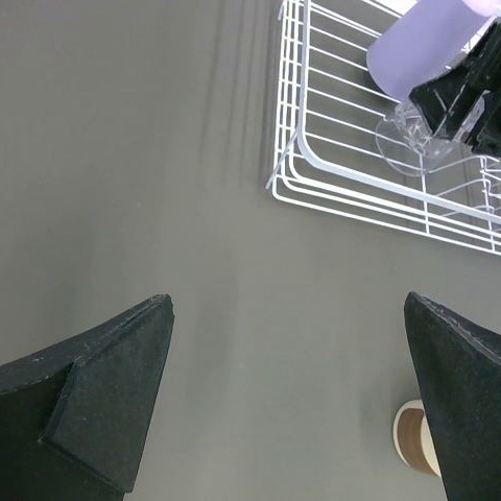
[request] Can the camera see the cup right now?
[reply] yep
